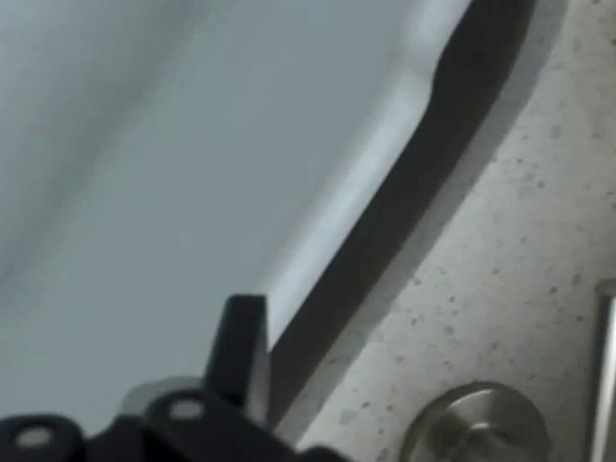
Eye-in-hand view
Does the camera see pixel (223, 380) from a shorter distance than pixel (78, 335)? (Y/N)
Y
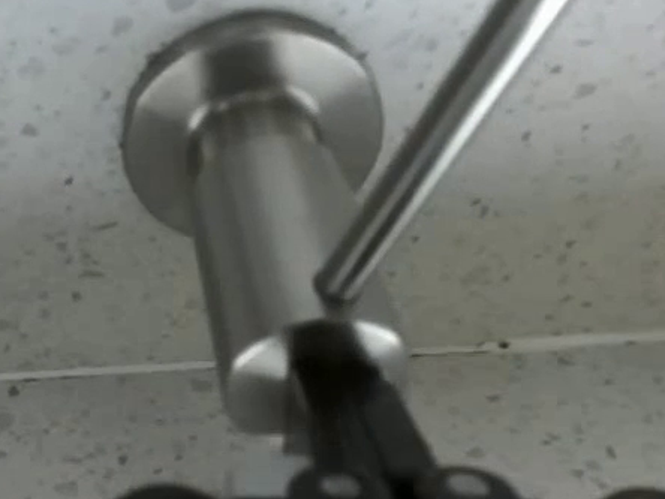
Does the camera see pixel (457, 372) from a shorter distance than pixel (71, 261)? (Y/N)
N
